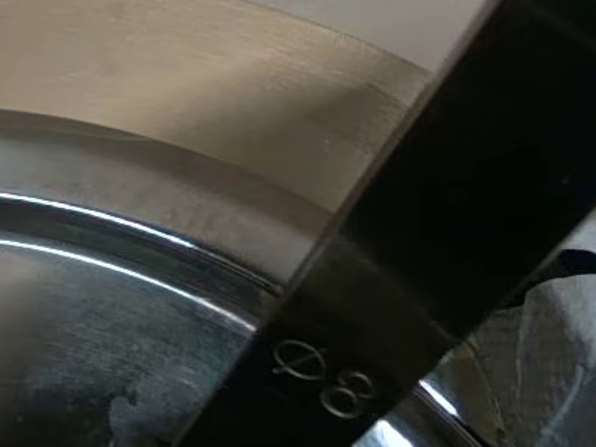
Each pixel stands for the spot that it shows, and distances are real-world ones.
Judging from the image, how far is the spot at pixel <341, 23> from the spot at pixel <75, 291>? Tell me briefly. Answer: About 7 cm apart.
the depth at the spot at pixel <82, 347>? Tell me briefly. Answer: Its depth is about 10 cm.
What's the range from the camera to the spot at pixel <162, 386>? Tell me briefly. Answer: Roughly 10 cm.
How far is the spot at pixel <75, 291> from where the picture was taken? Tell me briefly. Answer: The spot at pixel <75, 291> sits about 10 cm away.
